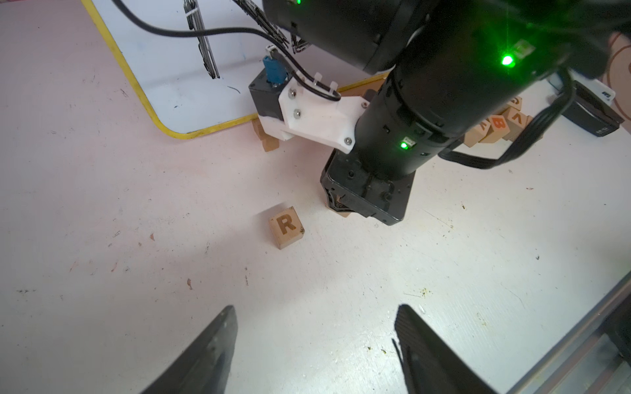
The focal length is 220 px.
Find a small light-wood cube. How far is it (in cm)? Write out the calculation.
Location: (288, 230)
Opposite edges: (279, 213), (293, 242)
Span in pixels = √((293 − 279)² + (242 − 213)²) = 32 px
Physical span ≈ 3.2 cm
Distance = focal length × physical span ÷ span in pixels = 220 × 3.2 ÷ 32 = 22.0 cm
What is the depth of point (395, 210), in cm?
17.0
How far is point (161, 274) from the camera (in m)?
0.22
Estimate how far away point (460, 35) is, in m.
0.10
